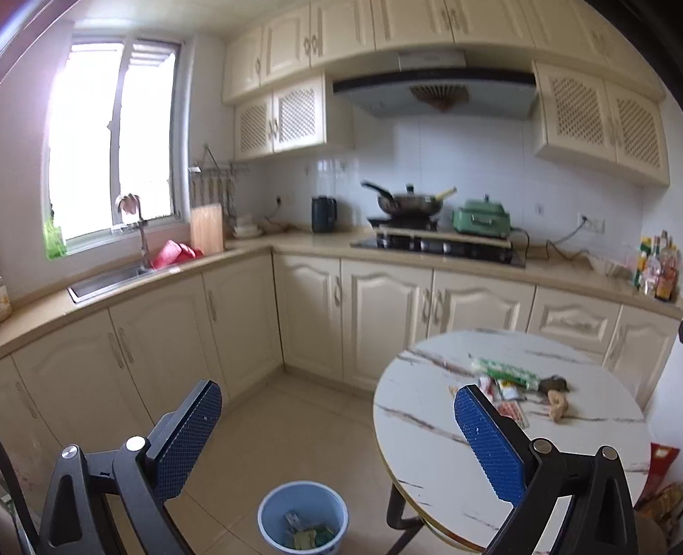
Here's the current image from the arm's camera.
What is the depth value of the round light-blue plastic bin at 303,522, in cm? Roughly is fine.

69 cm

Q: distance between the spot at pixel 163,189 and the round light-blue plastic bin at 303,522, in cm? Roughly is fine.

190 cm

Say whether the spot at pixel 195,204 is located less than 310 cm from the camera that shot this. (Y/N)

Y

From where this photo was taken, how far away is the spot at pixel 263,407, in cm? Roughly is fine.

141 cm

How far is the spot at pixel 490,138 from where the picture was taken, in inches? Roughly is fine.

53 in

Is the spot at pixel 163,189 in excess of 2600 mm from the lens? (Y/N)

N

